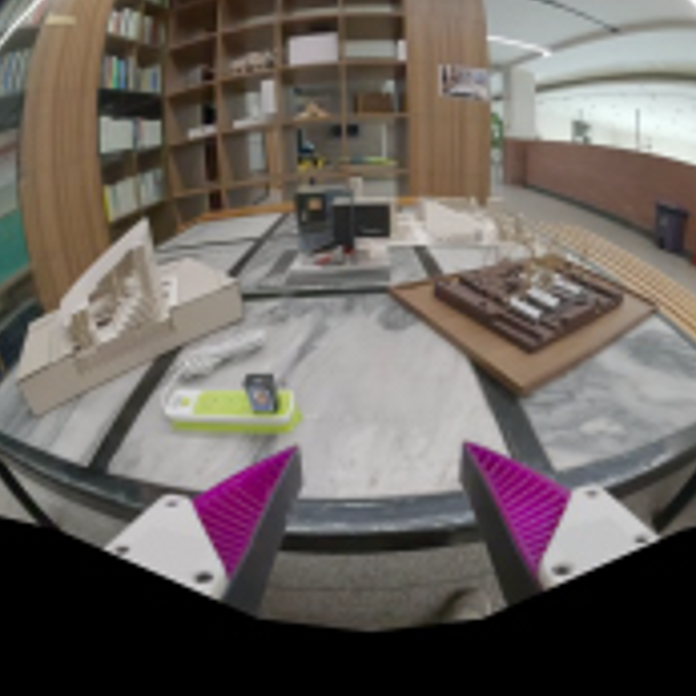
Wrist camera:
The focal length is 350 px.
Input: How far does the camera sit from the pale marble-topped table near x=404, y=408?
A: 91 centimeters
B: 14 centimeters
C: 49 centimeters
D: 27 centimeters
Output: C
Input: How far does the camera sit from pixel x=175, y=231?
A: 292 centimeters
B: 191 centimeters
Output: A
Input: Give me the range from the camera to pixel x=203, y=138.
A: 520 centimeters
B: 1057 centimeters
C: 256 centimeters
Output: C
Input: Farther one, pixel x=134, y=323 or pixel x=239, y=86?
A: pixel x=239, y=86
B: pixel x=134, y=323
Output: A
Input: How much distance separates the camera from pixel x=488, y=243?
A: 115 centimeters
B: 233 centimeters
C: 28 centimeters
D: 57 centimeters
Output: A
